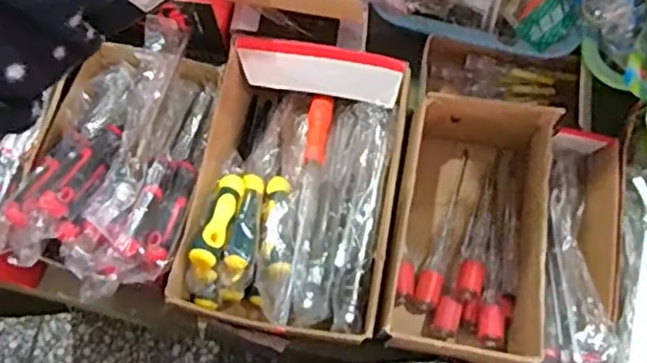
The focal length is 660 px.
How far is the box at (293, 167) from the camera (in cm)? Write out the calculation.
Edges: (313, 45), (266, 330)
Physical size ≈ 27.9 cm
Apparent size = √((313 − 266)² + (330 − 45)²) = 289 px
Depth = focal length × physical size / apparent size = 660 × 27.9 / 289 = 63.7 cm
